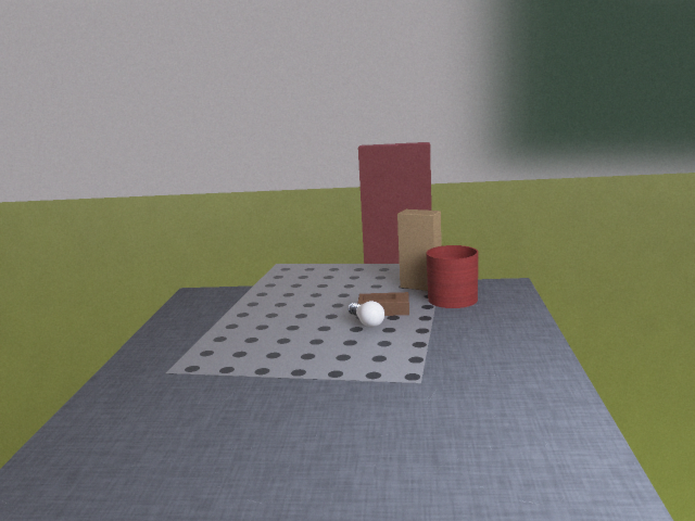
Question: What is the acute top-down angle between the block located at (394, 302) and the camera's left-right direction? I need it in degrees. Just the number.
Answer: 4

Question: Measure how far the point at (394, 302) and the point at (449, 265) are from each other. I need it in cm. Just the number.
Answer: 9.3

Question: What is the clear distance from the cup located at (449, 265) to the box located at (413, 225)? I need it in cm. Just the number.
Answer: 0.7

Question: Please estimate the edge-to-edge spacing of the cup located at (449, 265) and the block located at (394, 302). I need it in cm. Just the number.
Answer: 3.1

